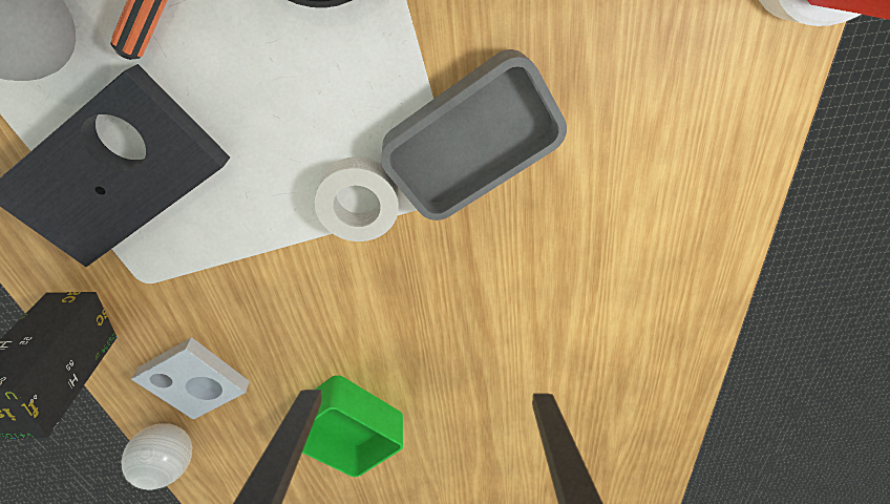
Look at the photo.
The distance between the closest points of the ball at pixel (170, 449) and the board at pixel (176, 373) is 20 mm.
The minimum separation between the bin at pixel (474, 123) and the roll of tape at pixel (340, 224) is 4 mm.
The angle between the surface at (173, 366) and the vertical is 90 deg.
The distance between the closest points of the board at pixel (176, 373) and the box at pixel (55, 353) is 34 mm.
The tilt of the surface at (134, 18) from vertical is 83 deg.
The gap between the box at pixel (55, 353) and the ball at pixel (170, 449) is 98 mm.
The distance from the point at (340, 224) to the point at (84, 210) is 165 mm.
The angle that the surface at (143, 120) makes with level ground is 0 deg.
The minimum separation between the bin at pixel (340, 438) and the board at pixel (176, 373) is 51 mm.
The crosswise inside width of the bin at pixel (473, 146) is 56 mm.
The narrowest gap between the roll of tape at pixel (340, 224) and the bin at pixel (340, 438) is 165 mm.
